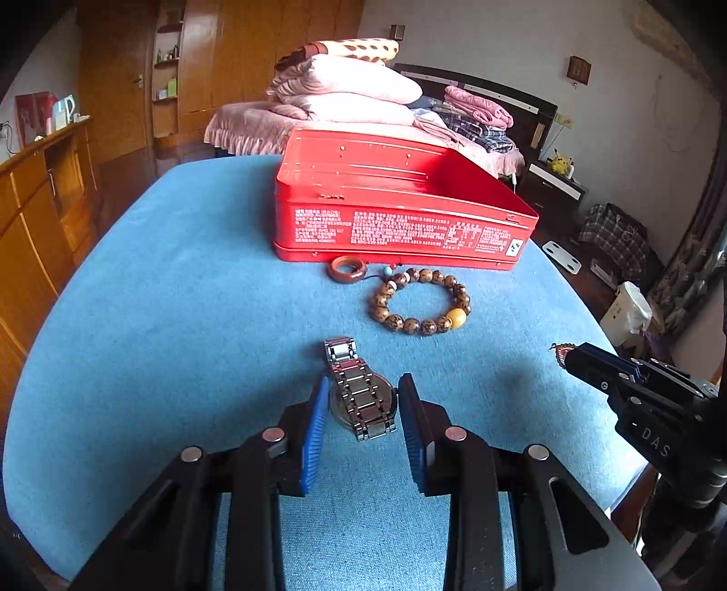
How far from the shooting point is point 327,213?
0.195 metres

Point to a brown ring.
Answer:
(348, 268)

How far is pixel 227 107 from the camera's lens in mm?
1459

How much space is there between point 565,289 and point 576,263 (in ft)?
5.706

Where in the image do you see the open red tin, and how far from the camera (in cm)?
[400, 227], 21.3 cm

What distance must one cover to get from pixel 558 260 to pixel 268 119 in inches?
71.94

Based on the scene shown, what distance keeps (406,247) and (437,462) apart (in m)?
0.187

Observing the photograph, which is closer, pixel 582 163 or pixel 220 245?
pixel 220 245

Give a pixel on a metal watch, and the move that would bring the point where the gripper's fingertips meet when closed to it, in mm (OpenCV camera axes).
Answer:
[361, 396], offset (0, 2, -16)

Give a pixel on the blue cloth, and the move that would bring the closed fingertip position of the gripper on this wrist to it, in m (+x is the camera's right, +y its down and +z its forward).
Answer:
(159, 318), offset (-0.144, -0.028, 0.029)

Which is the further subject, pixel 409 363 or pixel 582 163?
pixel 582 163

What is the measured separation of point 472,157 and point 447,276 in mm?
1555

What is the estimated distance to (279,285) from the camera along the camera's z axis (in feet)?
0.658

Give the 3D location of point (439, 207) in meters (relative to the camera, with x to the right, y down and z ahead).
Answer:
(0.059, -0.080, 0.204)

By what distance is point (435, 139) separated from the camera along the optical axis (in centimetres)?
117.5

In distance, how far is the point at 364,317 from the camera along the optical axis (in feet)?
0.627

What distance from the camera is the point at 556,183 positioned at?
1.527 m

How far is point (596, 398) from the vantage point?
166 mm

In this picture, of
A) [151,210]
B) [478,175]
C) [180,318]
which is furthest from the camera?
[478,175]

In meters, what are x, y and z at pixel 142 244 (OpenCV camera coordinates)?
(-0.223, -0.066, 0.211)

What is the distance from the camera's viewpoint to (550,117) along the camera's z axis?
4.960 ft

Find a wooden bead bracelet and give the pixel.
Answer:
[420,300]
